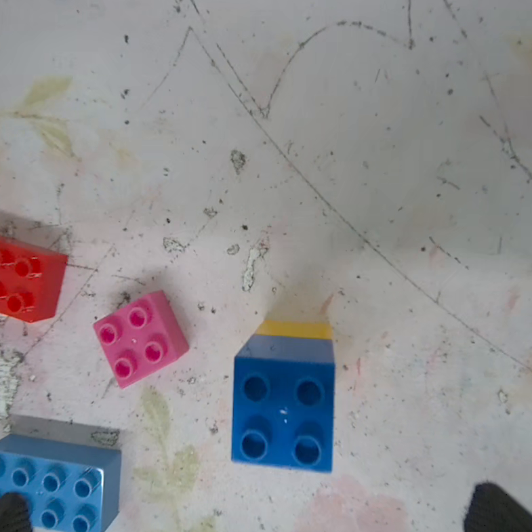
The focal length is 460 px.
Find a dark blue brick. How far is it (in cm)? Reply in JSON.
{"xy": [283, 375], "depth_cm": 14.0}
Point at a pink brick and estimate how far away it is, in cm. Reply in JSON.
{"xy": [144, 341], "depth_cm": 20.9}
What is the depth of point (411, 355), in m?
0.21
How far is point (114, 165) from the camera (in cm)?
23.1
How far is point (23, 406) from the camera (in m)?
0.24
